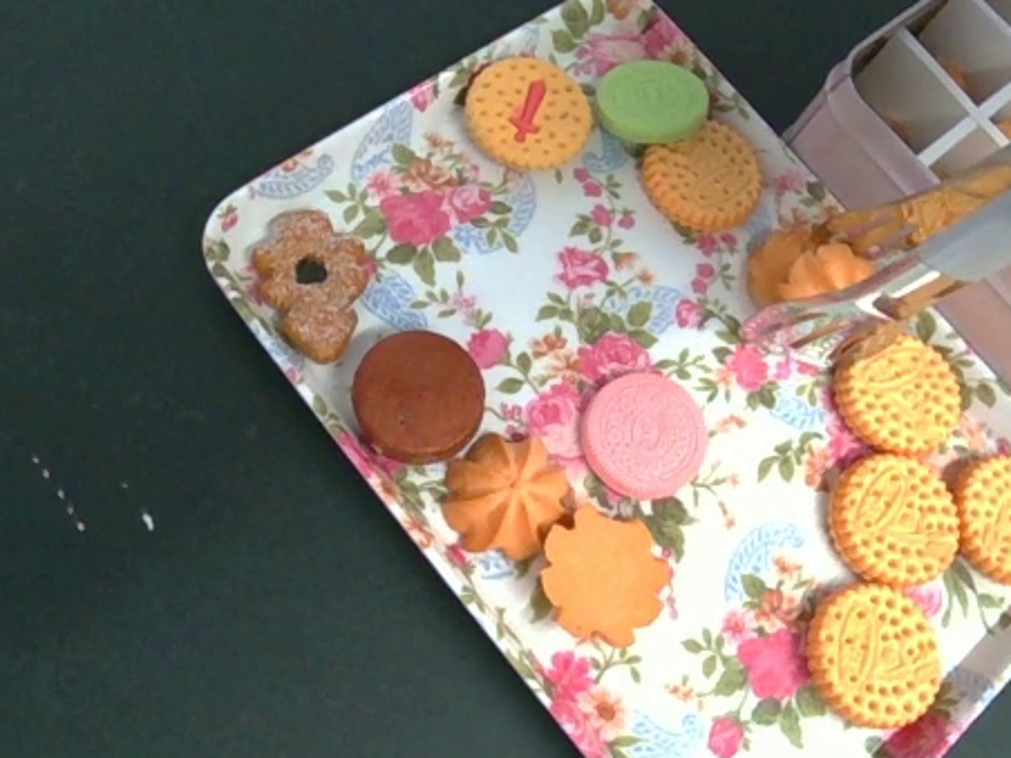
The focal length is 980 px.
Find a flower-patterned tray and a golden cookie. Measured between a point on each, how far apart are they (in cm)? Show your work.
Flower-patterned tray: at (533, 260), depth ~ 36.2 cm
Golden cookie: at (875, 667), depth ~ 32.5 cm
Difference across the image ~ 18.1 cm
Depth difference = 36.2 - 32.5 = 3.7 cm
Distance = sqrt(difference across the image**2 + depth difference**2) = sqrt(18.1**2 + 3.7**2) = 18.5 cm
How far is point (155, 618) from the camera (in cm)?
30.2
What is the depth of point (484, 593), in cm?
31.9
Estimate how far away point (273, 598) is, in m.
0.311
